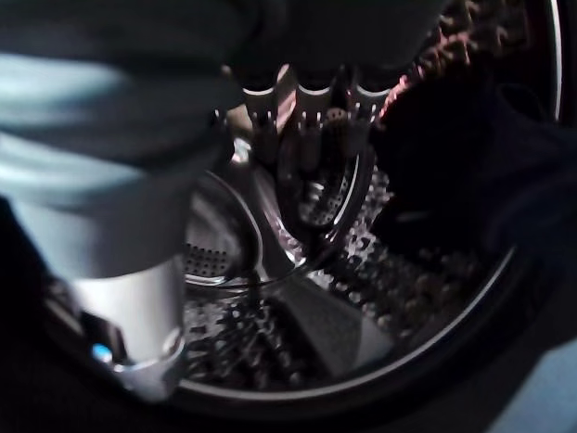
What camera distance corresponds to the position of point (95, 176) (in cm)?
5.7

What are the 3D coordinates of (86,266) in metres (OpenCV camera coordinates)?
(-0.050, 0.012, 0.069)

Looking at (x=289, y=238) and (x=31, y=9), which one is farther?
(x=289, y=238)

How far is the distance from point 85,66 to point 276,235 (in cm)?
49.0

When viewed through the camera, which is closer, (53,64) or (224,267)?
(53,64)

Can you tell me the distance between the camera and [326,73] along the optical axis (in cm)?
11.5

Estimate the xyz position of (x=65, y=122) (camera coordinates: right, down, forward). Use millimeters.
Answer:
(-39, -16, 50)

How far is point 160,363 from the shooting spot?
9.1 cm

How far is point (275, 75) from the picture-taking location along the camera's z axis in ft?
0.36

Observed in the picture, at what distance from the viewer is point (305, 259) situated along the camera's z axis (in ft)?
1.79

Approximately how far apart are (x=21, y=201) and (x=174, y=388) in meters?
0.08

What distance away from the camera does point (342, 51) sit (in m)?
0.07

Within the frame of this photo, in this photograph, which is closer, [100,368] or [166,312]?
[166,312]

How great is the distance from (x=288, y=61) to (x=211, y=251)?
479 mm

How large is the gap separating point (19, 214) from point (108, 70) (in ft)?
0.13

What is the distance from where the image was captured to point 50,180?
55 millimetres

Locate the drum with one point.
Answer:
(295, 310)

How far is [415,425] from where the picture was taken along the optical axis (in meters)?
0.17
